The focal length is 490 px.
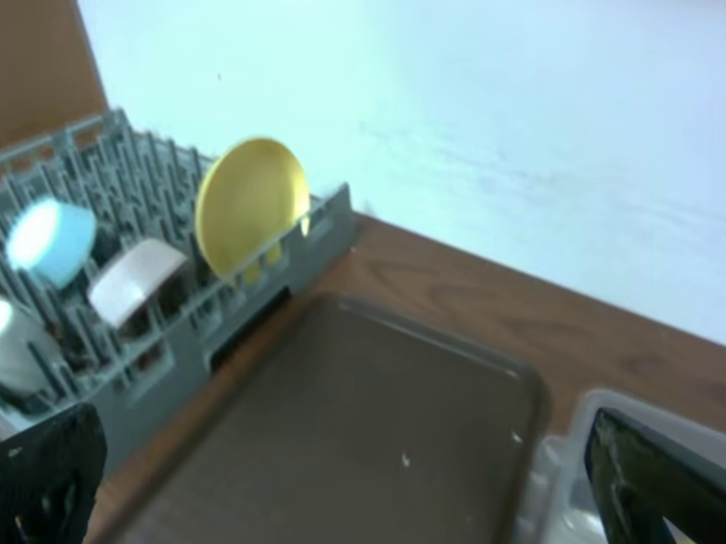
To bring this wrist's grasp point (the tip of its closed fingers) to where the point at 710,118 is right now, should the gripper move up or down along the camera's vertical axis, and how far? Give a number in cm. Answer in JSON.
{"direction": "up", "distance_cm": 18.3}

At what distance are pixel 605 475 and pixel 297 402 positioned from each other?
0.46 metres

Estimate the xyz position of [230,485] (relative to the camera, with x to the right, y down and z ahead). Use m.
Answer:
(-0.122, 0.197, 0.446)

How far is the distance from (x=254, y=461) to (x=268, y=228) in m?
0.28

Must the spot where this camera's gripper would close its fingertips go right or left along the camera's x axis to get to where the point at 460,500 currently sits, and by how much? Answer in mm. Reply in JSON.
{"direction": "right", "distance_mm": 92}

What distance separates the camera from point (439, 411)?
516 mm

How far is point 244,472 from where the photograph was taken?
45.7cm

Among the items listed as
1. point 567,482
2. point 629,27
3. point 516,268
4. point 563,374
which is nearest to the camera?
point 567,482

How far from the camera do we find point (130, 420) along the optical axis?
453 millimetres

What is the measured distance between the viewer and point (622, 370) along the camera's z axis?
566mm

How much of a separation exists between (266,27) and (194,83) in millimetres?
211

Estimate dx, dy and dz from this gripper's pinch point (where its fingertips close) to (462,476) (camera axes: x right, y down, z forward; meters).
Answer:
(0.097, 0.157, 0.367)

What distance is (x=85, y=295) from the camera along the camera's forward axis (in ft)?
2.00

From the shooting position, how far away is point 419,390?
21.05 inches

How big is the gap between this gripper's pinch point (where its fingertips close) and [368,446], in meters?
0.41

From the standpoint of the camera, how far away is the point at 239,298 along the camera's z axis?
54.9 cm

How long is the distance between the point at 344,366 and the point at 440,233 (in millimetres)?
278

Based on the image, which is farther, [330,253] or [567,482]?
[330,253]

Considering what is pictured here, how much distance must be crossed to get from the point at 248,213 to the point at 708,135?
49.0 centimetres

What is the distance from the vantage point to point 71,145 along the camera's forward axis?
794 millimetres

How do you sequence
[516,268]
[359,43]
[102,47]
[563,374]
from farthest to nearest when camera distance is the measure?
[102,47], [516,268], [359,43], [563,374]

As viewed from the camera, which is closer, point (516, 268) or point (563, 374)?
point (563, 374)

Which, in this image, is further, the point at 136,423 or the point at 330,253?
the point at 330,253

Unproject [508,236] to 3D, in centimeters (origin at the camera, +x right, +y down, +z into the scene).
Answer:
(19.7, -4.8, 67.6)

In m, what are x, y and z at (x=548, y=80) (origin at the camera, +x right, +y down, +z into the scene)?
(0.202, -0.209, 0.543)

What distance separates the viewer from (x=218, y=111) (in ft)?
2.78

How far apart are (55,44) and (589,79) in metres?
0.91
